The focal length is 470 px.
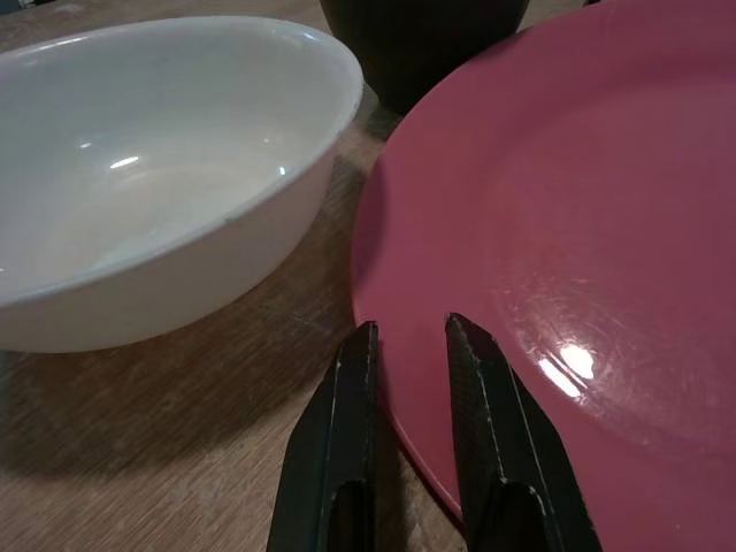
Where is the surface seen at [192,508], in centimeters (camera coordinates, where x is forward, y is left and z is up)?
(10.8, 4.3, -5.5)

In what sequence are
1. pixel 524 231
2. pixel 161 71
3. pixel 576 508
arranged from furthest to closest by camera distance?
pixel 161 71 → pixel 524 231 → pixel 576 508

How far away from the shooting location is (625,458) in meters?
0.09

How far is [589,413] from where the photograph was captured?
100mm

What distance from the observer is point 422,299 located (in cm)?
11.7

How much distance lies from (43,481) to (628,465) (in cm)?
13.4

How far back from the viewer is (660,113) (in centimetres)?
16.5

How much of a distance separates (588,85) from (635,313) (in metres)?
0.09

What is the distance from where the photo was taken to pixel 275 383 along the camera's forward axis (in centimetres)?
12.9

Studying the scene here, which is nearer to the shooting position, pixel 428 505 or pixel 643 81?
pixel 428 505

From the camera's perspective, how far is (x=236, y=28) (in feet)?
0.56

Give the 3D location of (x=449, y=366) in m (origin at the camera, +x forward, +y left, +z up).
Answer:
(0.099, -0.015, -0.020)

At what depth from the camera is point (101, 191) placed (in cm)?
18.2

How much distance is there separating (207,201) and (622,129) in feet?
0.51

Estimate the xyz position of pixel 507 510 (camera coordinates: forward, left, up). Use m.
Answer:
(0.068, -0.019, -0.035)

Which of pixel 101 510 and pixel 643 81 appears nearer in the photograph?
pixel 101 510

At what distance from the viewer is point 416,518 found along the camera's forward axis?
100mm

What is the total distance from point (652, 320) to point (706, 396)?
0.02 metres

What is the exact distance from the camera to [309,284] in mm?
152

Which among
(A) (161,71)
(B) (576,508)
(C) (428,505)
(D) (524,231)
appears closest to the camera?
(B) (576,508)

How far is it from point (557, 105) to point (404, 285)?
0.328 feet

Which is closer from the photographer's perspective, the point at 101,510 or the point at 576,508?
the point at 576,508

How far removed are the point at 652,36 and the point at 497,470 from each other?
6.27 inches
